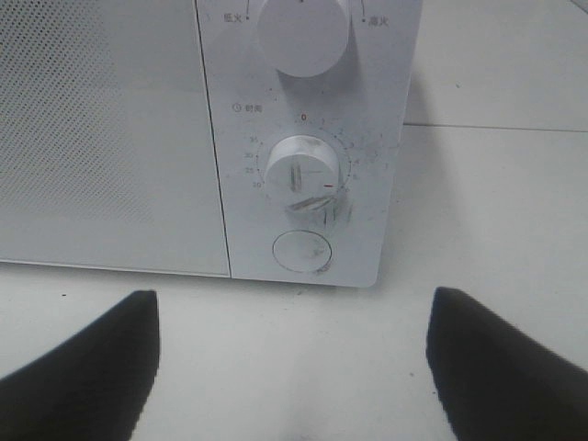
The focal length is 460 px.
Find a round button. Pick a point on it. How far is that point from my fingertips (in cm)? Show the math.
Where the fingertips would meet: pixel (294, 321), depth ~ 12.0 cm
Round button: pixel (302, 251), depth ~ 27.6 cm
Ahead = object depth - fingertip depth = 27.6 - 12.0 = 15.6 cm
Right of the fingertips ~ 0.5 cm
Down from the fingertips ~ -0.2 cm
Distance = sqrt(ahead**2 + right**2 + down**2) = sqrt(15.6**2 + 0.5**2 + (-0.2)**2) = 15.6 cm
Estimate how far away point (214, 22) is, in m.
0.196
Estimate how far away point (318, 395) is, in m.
0.254
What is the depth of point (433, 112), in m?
0.518
